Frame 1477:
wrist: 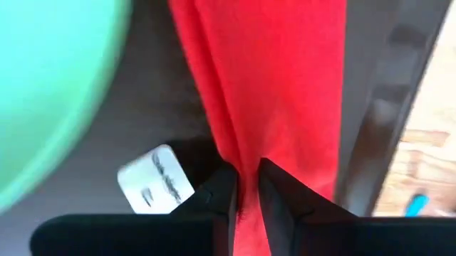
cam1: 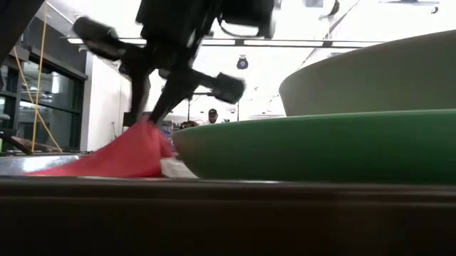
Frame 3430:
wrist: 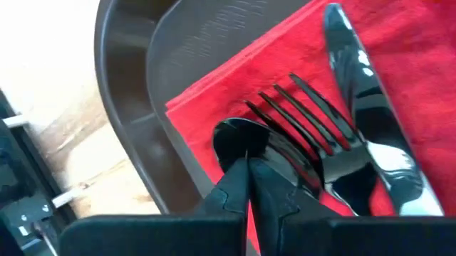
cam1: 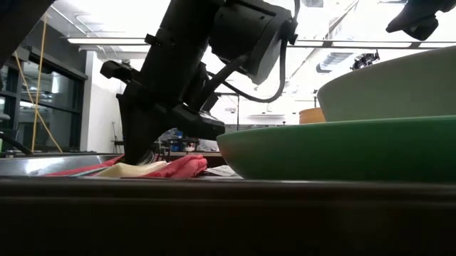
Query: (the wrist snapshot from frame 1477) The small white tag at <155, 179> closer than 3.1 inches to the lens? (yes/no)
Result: no
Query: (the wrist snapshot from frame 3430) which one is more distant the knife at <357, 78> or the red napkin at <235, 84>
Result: red napkin
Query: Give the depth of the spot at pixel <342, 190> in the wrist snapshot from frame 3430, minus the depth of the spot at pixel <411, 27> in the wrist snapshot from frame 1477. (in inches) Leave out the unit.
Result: -2.9
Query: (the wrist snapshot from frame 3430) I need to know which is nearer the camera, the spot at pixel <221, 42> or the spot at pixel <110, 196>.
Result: spot at pixel <221, 42>
